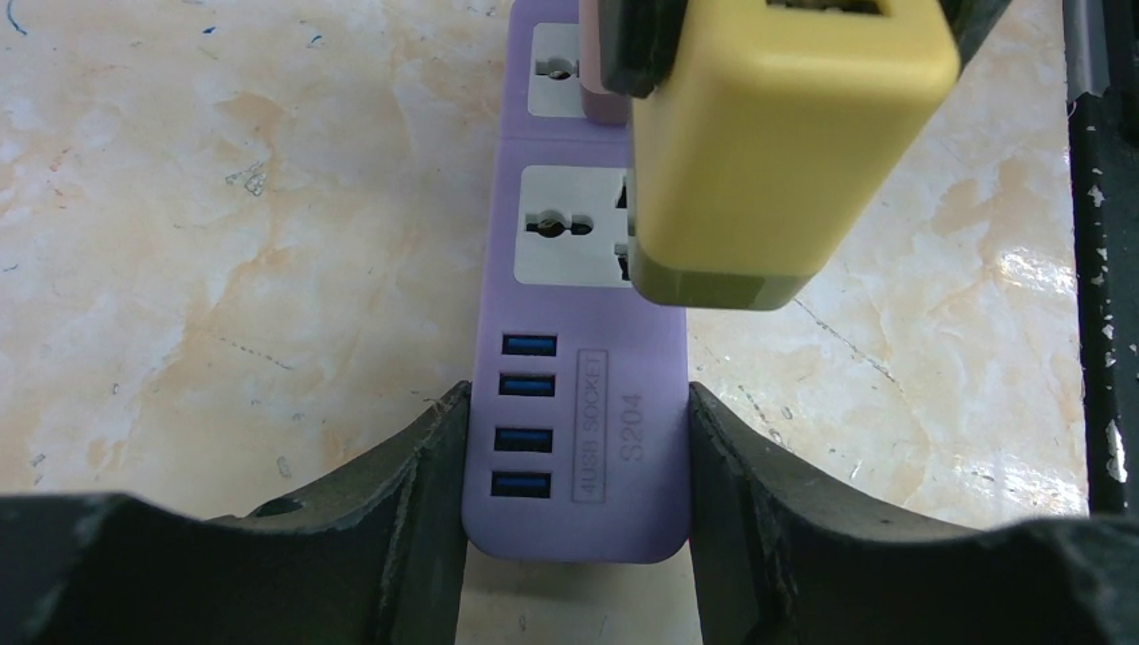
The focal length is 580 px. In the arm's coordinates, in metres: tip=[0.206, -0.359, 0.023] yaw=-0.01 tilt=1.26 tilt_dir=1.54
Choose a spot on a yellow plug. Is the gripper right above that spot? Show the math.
Yellow plug: pixel (777, 126)
Where the gripper would land: (579, 397)
Gap right in the picture ≈ 0.012 m
Gap up in the picture ≈ 0.000 m
Picture right, in the arm's axes = (cos(yaw), sin(yaw)) = (cos(-0.01), sin(-0.01)) = (1.000, -0.010)
Picture up, in the arm's axes = (-sin(yaw), cos(yaw)) = (0.010, 1.000)
Move = gap right × picture right + gap up × picture up = 0.012 × (1.000, -0.010) + 0.000 × (0.010, 1.000) = (0.012, 0.000) m
Target = tip + move = (0.206, -0.359) + (0.012, 0.000) = (0.218, -0.359) m
Length of the move = √(0.012² + 0.000²) = 0.012 m
Lined up (within 0.02 m)? 0.012 < 0.02, so yes
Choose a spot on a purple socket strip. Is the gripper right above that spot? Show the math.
Purple socket strip: pixel (575, 477)
Where the gripper would land: (579, 397)
Gap right in the picture ≈ -0.002 m
Gap up in the picture ≈ -0.022 m
Picture right, in the arm's axes = (cos(yaw), sin(yaw)) = (cos(-0.01), sin(-0.01)) = (1.000, -0.010)
Picture up, in the arm's axes = (-sin(yaw), cos(yaw)) = (0.010, 1.000)
Move = gap right × picture right + gap up × picture up = -0.002 × (1.000, -0.010) + (-0.022) × (0.010, 1.000) = (-0.002, -0.022) m
Target = tip + move = (0.206, -0.359) + (-0.002, -0.022) = (0.204, -0.381) m
Length of the move = √((-0.002)² + (-0.022)²) = 0.022 m
Lined up (within 0.02 m)? 0.022 ≥ 0.02, so no
